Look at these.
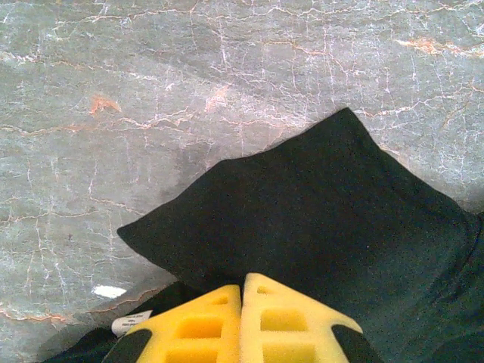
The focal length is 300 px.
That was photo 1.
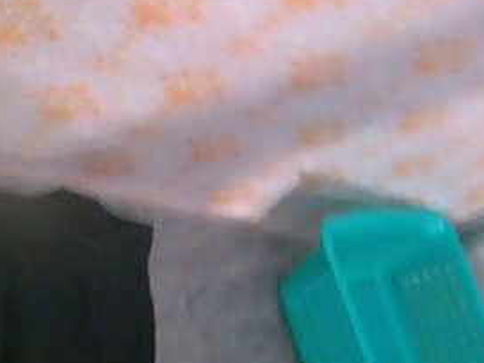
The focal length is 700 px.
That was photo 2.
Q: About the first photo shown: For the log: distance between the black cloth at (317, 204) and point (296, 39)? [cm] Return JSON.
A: {"result_cm": 11.8}
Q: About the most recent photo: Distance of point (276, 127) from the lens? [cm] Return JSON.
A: {"result_cm": 59.5}
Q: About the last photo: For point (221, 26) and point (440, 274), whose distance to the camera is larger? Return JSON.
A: {"result": "point (440, 274)"}
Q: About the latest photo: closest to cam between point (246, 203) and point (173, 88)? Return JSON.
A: {"result": "point (173, 88)"}
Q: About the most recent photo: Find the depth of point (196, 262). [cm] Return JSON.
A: {"result_cm": 66.5}
